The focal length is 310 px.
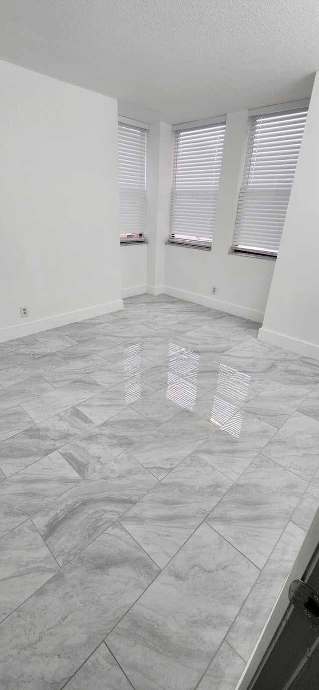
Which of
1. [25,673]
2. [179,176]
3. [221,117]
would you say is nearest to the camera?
[25,673]

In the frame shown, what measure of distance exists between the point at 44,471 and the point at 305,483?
4.74ft

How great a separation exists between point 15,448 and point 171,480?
961 millimetres

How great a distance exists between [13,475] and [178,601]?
3.40ft

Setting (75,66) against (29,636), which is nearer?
(29,636)

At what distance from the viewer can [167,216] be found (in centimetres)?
474

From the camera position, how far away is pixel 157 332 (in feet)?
11.9

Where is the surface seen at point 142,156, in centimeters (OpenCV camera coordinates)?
(-25, -268, 436)

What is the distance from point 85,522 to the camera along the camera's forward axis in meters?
1.44

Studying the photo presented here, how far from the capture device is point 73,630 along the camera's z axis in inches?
42.1

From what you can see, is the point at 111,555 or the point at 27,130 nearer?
the point at 111,555

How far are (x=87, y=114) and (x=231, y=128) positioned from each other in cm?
166

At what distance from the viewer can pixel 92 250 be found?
3773 millimetres

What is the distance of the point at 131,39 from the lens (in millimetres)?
2113

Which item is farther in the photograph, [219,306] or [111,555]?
[219,306]

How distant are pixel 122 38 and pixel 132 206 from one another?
7.75 ft

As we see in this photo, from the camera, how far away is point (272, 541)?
4.54ft

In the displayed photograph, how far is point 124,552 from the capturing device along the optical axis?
132 cm

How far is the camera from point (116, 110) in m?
3.46

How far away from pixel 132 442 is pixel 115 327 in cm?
203

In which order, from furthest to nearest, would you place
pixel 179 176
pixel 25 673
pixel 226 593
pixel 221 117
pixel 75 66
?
pixel 179 176 → pixel 221 117 → pixel 75 66 → pixel 226 593 → pixel 25 673

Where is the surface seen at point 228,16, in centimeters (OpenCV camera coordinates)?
(41, -197, 183)

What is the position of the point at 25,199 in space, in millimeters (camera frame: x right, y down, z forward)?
(-1311, -1431, 3000)
